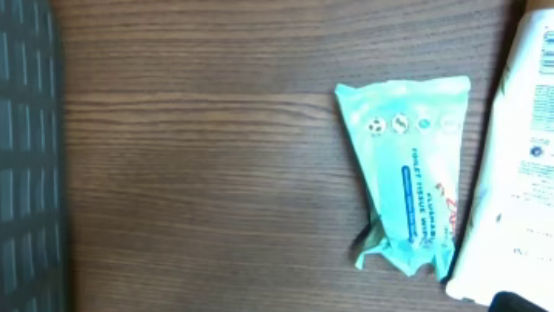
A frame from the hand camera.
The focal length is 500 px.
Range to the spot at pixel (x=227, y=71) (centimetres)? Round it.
36 cm

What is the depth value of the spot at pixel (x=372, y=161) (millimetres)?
326 mm

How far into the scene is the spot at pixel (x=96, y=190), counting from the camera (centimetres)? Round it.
36 cm

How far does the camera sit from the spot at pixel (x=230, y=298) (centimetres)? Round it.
36 cm

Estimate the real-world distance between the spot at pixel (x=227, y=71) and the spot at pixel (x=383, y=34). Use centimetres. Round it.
11 cm

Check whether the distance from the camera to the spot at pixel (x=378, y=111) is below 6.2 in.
No

